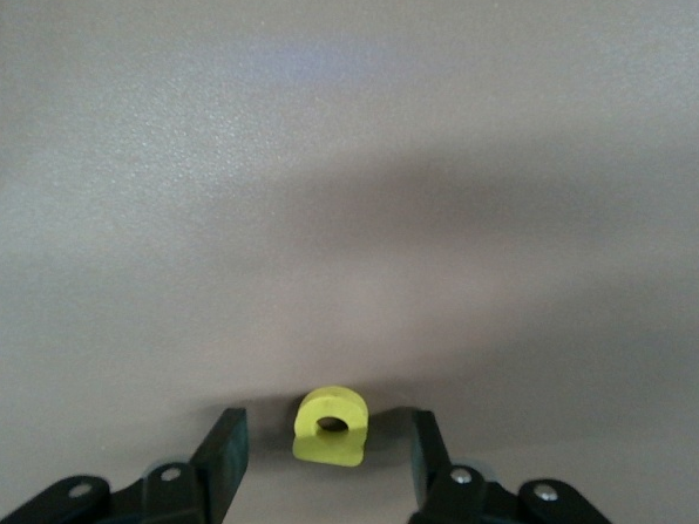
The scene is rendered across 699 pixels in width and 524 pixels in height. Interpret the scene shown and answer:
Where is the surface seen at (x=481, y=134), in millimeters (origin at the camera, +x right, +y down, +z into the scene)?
(40, -39, 138)

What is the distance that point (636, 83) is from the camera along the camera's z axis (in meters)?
0.133

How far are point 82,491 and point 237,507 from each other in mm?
75

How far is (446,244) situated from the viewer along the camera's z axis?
0.476ft

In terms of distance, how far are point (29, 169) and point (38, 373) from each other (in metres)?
0.071

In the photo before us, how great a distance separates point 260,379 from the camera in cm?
15.7

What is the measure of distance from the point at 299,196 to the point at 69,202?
75mm

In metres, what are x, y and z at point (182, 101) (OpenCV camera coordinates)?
(-0.051, -0.049, 0.141)

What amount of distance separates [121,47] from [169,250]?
0.063m

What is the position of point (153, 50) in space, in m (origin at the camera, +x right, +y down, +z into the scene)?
(-0.059, -0.064, 0.138)

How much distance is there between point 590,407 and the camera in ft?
0.502

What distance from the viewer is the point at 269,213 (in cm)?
14.6

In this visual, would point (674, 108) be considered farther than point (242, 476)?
No

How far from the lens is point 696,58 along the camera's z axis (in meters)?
0.131

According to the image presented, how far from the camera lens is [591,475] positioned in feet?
0.518

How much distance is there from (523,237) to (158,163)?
4.65 inches

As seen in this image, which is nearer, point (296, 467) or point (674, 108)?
point (674, 108)

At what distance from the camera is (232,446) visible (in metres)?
0.140

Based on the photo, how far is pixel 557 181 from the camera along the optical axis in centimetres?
14.0

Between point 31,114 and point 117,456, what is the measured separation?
0.394ft

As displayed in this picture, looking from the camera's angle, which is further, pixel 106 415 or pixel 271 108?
pixel 106 415
